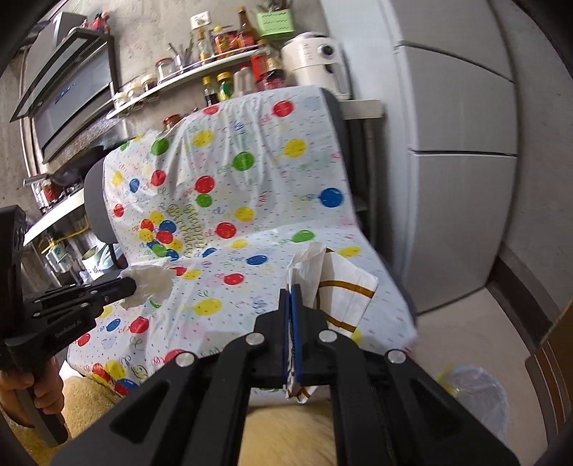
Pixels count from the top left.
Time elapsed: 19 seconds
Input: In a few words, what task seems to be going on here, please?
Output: Handling a cloth, it seems
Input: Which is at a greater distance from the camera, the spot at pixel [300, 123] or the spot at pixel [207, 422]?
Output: the spot at pixel [300, 123]
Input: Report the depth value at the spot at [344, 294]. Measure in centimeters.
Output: about 13.6 cm
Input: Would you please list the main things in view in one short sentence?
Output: There is a dotted tablecloth, a striped white cloth, a tall grey fridge, a shelf of bottles and jars, a pan, and black gripper parts.
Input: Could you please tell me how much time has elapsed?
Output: 19 seconds
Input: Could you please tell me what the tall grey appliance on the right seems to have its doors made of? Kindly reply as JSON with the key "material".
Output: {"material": "metal or painted metal"}
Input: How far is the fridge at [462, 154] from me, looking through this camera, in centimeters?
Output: about 40.1 cm
